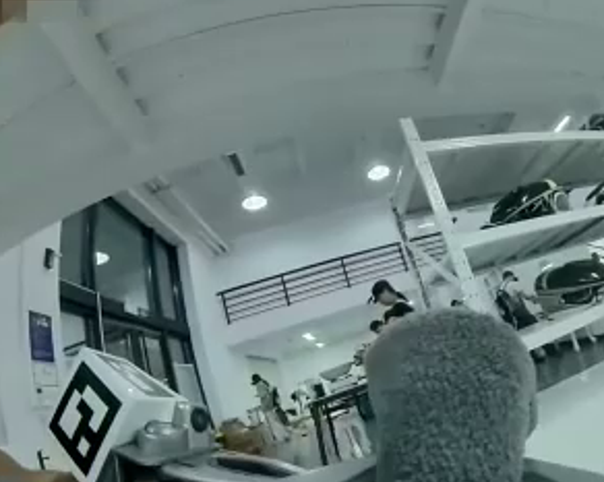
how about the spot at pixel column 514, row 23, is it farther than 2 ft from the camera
Yes
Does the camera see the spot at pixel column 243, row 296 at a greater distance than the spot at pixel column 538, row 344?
Yes
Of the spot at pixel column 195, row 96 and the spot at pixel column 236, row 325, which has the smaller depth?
Measured from the camera, the closer of the spot at pixel column 195, row 96 and the spot at pixel column 236, row 325 is the spot at pixel column 195, row 96.
